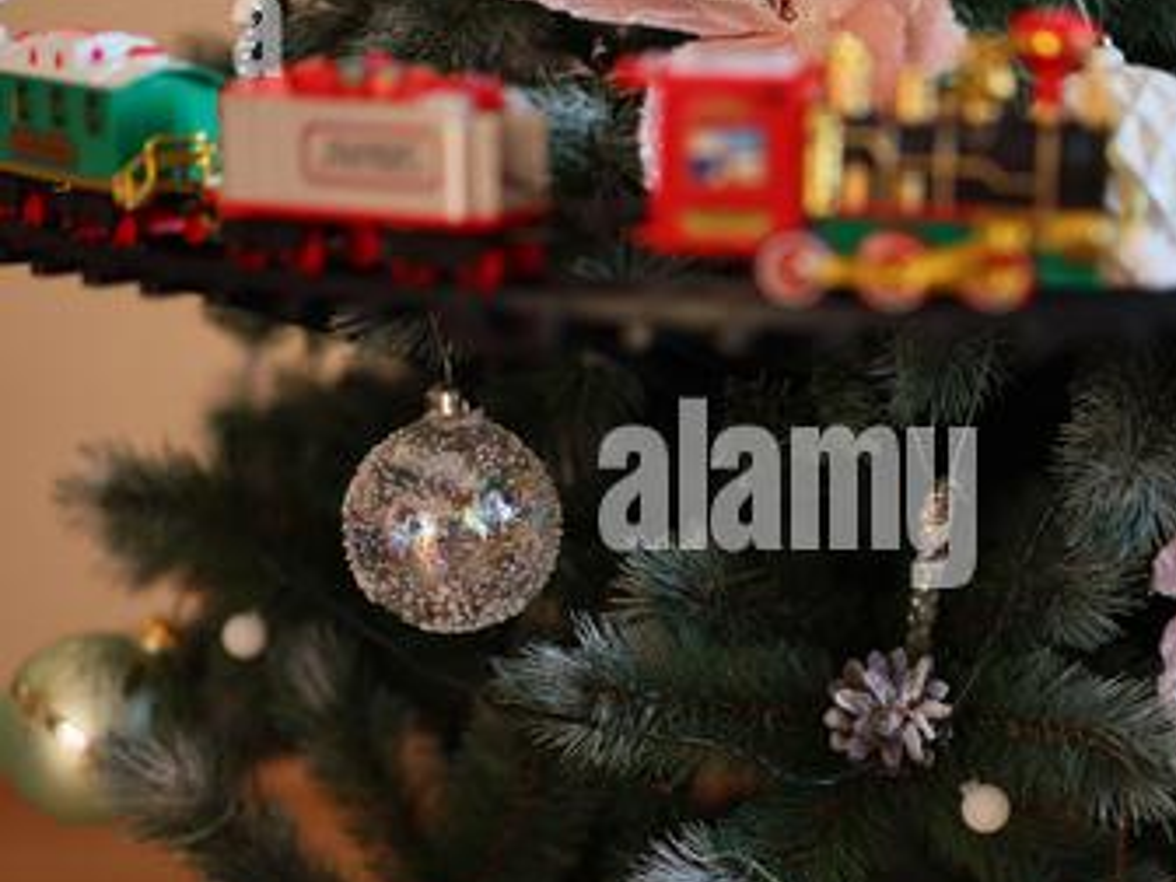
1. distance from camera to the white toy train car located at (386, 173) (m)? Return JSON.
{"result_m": 1.14}
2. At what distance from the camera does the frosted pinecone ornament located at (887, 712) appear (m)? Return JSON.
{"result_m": 1.36}
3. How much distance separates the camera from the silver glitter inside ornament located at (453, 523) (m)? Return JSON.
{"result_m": 1.36}
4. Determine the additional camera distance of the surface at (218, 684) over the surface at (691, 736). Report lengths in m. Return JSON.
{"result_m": 0.28}
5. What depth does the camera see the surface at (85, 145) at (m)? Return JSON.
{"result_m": 1.25}
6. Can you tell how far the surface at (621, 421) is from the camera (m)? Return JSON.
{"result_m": 1.48}
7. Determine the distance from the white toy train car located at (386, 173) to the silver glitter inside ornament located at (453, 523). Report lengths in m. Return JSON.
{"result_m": 0.25}
